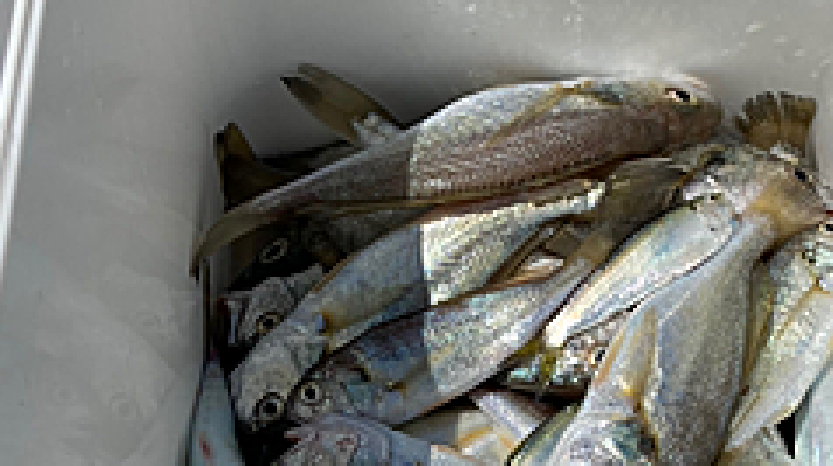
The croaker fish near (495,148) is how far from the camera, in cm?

About 67.9cm.

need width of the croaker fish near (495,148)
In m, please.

Roughly 0.042m.

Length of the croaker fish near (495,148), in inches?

It's about 8.7in long.

